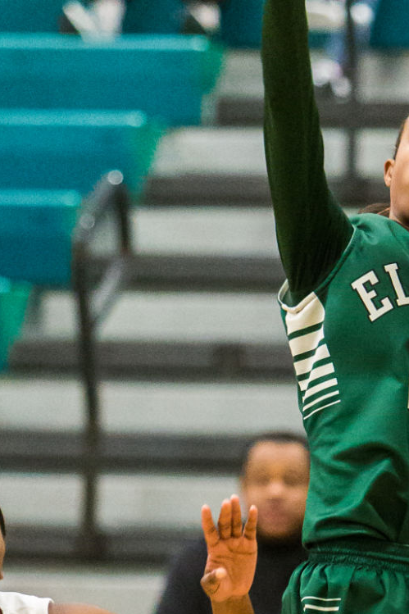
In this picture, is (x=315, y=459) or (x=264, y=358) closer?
(x=315, y=459)

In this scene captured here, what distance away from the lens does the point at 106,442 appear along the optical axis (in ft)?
41.3

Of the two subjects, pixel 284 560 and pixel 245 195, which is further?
pixel 245 195

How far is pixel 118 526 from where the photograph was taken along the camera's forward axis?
12136mm

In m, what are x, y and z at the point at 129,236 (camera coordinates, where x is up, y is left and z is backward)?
(0.21, 0.23, -13.56)

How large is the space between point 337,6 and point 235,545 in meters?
8.14

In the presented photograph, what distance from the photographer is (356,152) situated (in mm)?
13726

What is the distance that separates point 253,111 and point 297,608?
840cm

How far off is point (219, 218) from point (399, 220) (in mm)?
7261

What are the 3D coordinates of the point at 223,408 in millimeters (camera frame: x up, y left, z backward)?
(-288, -53, -12684)

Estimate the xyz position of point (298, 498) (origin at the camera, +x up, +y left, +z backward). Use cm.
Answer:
(-43, -21, -999)

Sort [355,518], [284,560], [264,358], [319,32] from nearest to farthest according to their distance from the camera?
[355,518] < [284,560] < [264,358] < [319,32]

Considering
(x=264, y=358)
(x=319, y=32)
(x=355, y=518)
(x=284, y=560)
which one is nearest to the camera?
(x=355, y=518)

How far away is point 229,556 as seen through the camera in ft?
21.4

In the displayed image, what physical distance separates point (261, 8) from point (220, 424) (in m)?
3.35

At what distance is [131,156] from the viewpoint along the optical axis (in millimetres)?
14013

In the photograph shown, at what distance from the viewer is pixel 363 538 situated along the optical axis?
6206mm

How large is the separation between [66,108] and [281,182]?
823cm

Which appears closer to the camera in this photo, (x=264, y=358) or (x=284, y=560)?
(x=284, y=560)

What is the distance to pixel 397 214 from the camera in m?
6.68

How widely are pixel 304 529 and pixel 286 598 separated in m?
0.15

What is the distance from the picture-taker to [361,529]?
20.2ft

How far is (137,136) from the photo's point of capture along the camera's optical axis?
1400 centimetres
